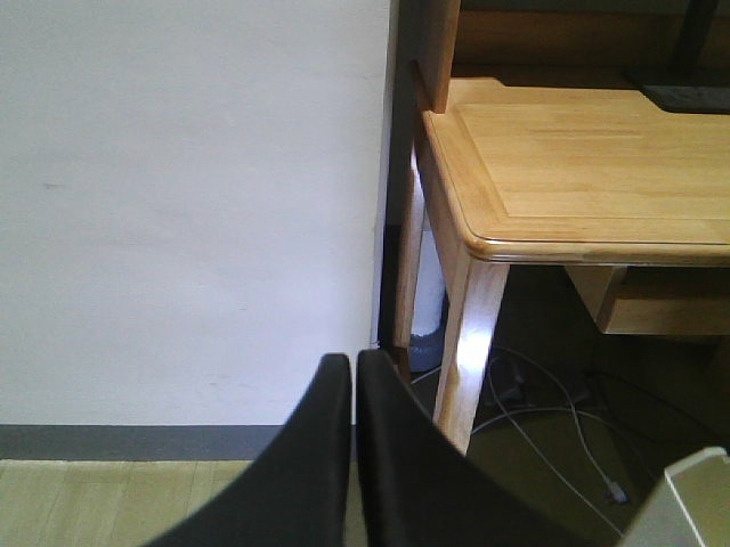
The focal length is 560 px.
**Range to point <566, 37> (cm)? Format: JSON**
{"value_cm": 89.8}

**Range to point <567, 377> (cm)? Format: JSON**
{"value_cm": 137.5}

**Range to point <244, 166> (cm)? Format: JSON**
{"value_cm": 77.1}

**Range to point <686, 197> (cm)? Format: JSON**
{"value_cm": 56.6}

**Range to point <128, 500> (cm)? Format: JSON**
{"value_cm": 105.1}

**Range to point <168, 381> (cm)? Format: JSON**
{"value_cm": 100.9}

